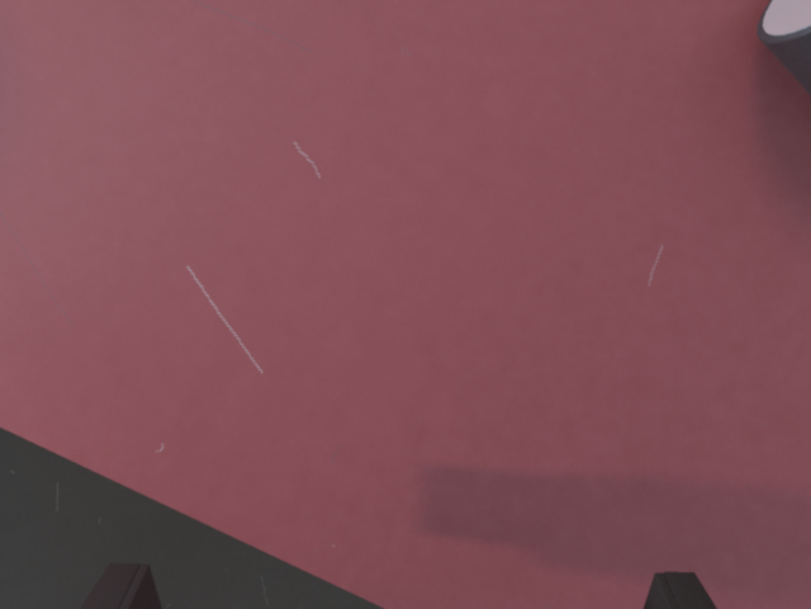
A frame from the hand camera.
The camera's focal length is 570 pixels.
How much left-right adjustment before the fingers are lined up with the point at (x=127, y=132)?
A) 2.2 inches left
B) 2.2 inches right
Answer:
A
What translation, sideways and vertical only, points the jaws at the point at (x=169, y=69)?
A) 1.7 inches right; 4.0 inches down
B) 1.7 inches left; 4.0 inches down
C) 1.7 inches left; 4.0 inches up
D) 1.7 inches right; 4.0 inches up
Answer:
C
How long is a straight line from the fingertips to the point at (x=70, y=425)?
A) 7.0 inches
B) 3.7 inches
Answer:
B
